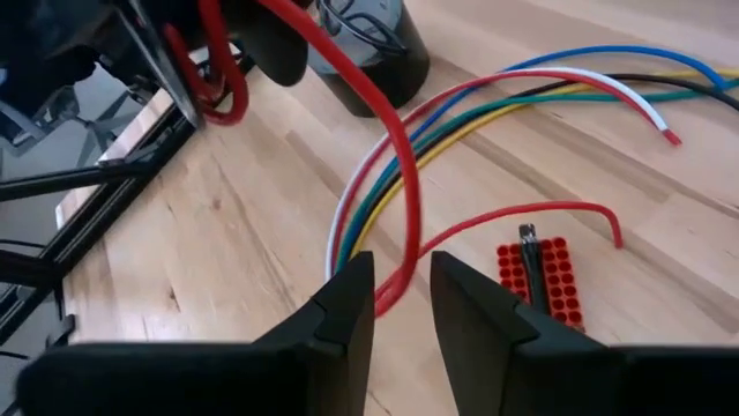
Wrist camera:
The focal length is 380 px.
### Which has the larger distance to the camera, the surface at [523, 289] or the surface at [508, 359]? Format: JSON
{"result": "surface at [523, 289]"}

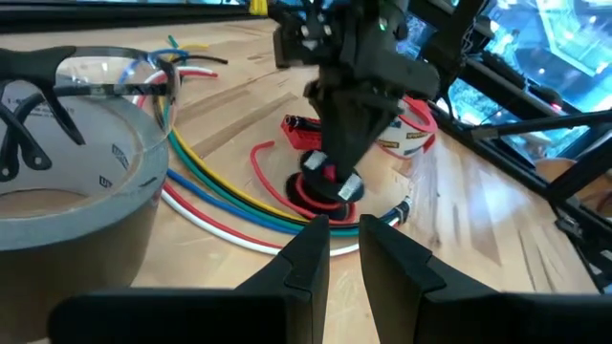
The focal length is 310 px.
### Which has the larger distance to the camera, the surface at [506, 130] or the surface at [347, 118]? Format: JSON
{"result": "surface at [506, 130]"}

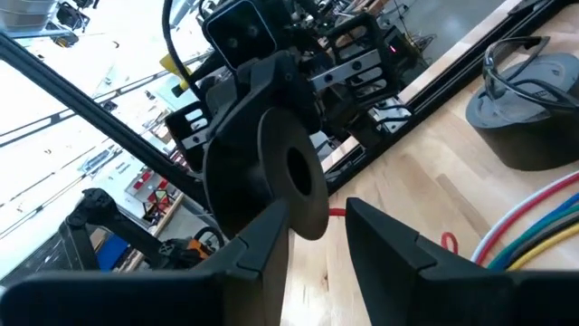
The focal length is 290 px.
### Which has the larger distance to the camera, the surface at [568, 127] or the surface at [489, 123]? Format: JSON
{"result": "surface at [489, 123]"}

